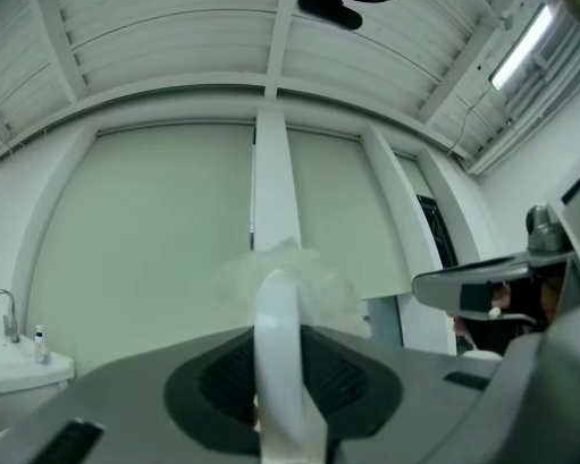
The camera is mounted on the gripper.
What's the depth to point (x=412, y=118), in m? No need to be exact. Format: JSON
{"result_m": 1.43}
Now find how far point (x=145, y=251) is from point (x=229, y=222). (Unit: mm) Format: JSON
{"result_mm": 477}
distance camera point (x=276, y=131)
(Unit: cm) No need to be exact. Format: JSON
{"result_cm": 109}
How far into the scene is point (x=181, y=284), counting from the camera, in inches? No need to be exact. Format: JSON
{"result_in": 28}
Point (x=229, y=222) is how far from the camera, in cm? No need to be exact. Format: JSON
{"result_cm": 90}
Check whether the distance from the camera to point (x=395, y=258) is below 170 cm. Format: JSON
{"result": true}
